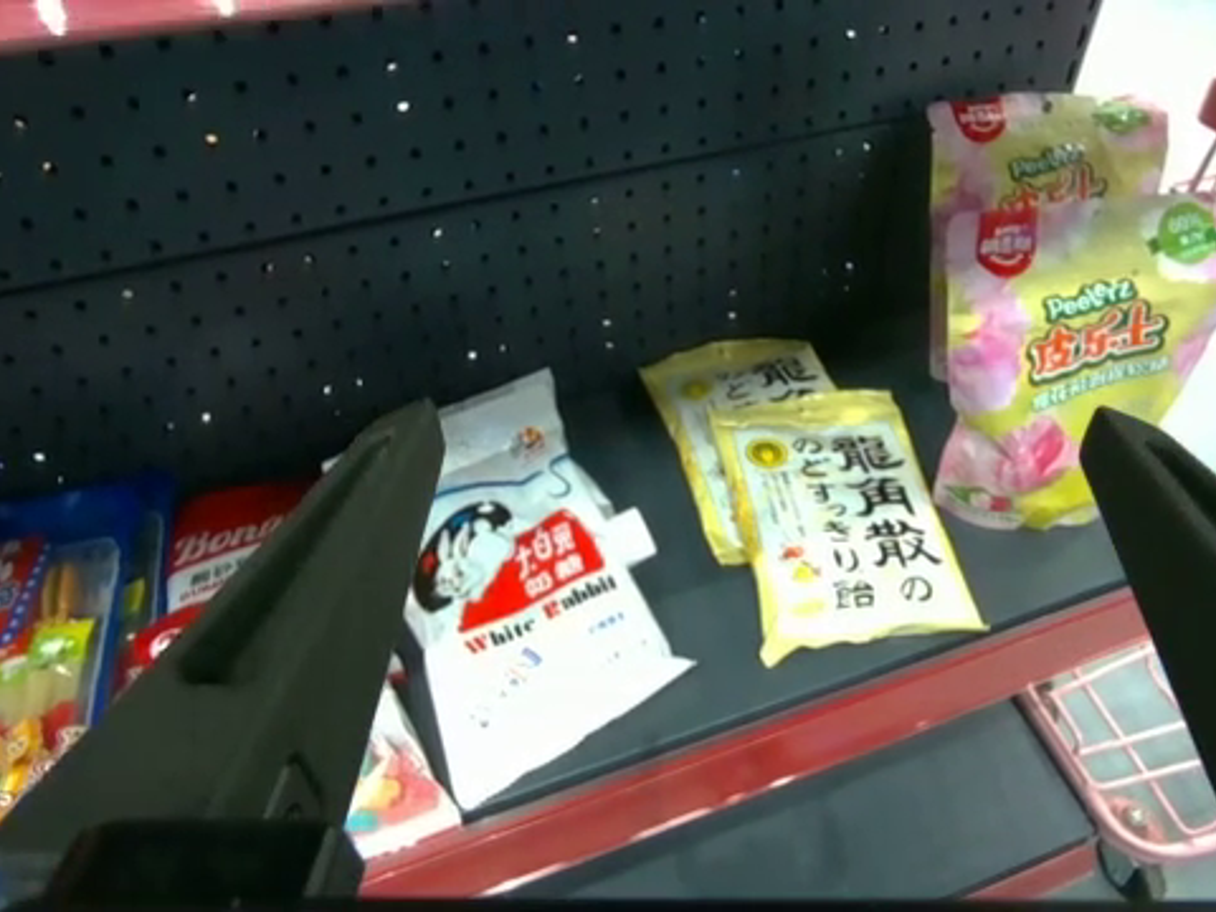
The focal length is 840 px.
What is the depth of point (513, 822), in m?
0.415
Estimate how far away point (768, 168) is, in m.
0.545
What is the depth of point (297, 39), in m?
0.402
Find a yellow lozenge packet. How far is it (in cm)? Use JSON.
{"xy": [855, 566], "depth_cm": 48.2}
